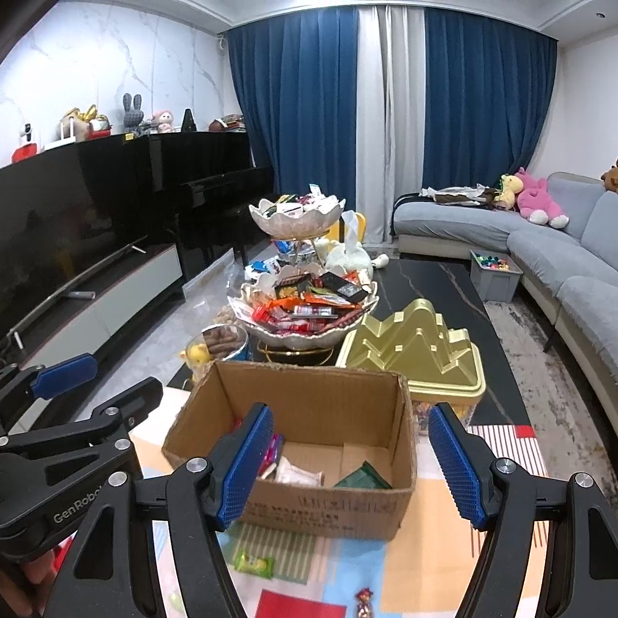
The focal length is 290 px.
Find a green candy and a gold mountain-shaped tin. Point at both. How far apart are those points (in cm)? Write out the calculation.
Green candy: pixel (253, 564), depth: about 23.9 cm
Gold mountain-shaped tin: pixel (409, 347), depth: about 36.3 cm
Difference in the image plane: about 30.8 cm
Depth difference = 36.3 - 23.9 = 12.4 cm
Total distance = sqrt(difference in the image plane^2 + depth difference^2) = sqrt(30.8^2 + 12.4^2) = 33.2 cm
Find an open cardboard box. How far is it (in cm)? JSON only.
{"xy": [328, 511], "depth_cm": 22.7}
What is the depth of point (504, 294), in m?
1.554
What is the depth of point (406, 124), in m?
2.035
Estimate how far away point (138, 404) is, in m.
0.116
